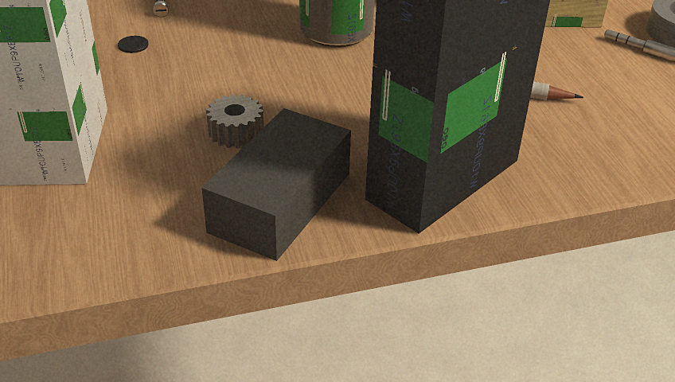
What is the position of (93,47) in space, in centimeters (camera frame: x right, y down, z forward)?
(-14.3, -8.4, 49.0)

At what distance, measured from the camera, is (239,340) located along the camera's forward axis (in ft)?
4.879

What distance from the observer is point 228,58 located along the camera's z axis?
1.889ft

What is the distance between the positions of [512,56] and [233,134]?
169 mm

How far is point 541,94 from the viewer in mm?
539

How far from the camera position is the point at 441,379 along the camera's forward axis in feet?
4.699

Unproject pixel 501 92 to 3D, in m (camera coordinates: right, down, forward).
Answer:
(0.086, -0.051, 0.437)

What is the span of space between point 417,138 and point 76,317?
7.36 inches

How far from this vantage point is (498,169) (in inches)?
18.90

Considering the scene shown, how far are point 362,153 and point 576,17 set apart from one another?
0.736 feet

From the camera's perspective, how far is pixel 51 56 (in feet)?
1.364

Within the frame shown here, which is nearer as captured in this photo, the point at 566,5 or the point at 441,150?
the point at 441,150

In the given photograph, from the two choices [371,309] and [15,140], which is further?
[371,309]

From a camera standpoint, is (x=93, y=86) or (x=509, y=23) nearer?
(x=509, y=23)

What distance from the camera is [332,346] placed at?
4.859 ft

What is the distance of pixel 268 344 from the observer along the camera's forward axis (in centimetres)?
148.2

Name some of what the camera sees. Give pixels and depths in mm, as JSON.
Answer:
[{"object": "block", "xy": [277, 183], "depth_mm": 426}, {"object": "plug", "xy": [643, 44], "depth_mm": 590}]

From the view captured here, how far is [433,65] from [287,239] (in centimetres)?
11.9
